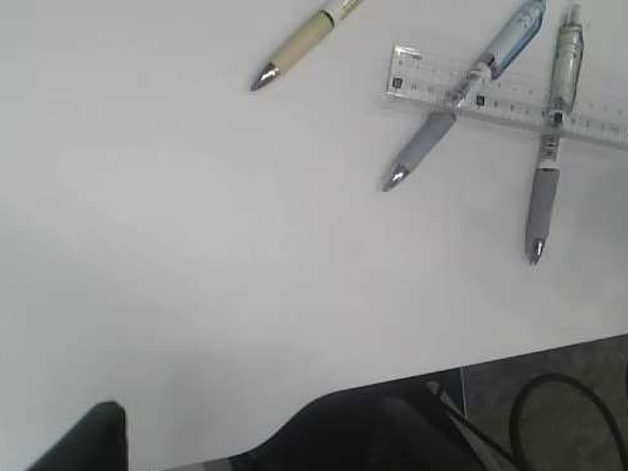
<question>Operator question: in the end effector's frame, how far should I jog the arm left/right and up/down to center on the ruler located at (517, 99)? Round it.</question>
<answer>Aligning the claw with the ruler located at (517, 99) in the end effector's frame takes 16 centimetres right and 4 centimetres up.</answer>
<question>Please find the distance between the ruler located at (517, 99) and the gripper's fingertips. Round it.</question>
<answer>Measured from the fingertips, the ruler located at (517, 99) is 32 centimetres away.</answer>
